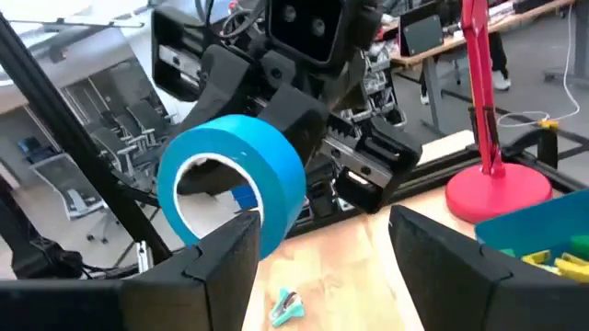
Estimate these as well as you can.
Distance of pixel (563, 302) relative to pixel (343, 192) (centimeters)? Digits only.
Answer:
15.0
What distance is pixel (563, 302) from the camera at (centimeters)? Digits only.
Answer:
4.4
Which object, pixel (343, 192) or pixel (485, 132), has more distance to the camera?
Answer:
pixel (485, 132)
